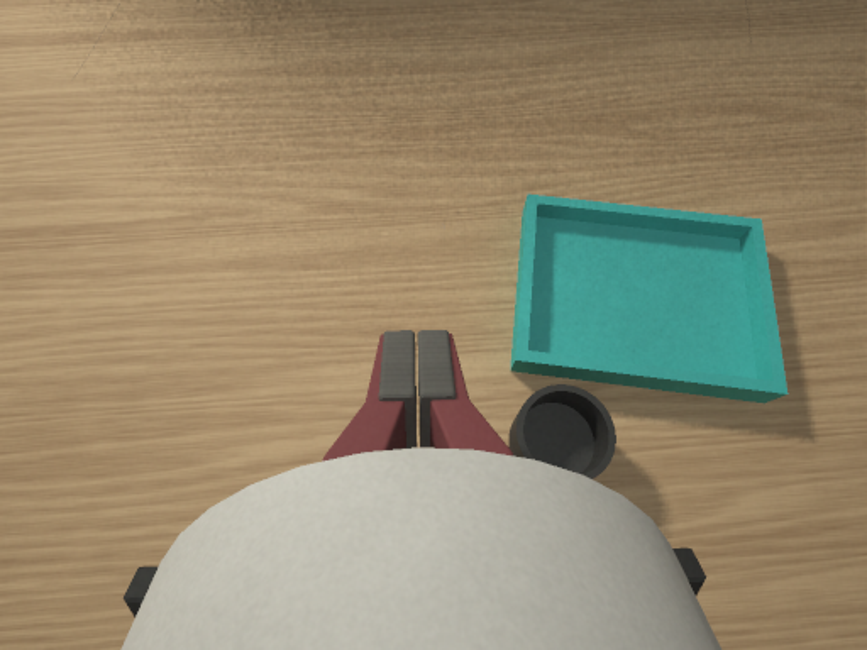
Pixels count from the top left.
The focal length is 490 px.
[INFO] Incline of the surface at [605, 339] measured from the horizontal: 0 deg
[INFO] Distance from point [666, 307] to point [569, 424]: 6.0 cm
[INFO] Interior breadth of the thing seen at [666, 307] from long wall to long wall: 6.2 cm
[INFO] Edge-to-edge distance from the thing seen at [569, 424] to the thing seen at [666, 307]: 0.9 cm
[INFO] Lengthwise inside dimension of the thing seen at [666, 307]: 8.2 cm
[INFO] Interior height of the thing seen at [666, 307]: 0.8 cm
